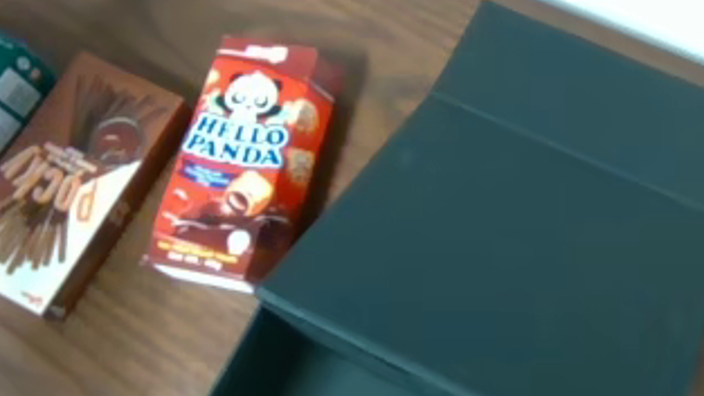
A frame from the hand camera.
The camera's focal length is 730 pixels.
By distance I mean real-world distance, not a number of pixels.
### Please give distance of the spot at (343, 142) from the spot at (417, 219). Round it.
I get 10 cm.

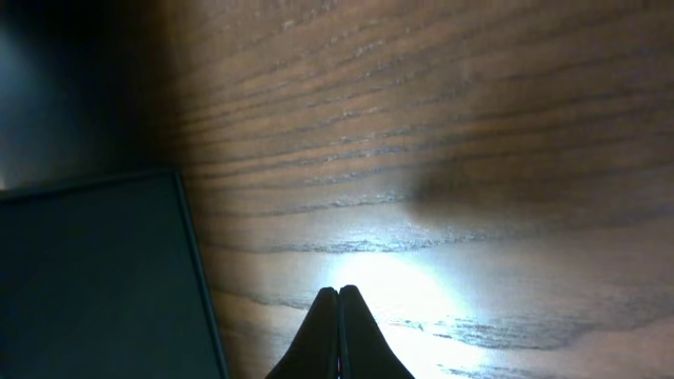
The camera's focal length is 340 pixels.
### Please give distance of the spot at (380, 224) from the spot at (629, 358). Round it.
I get 8 cm.

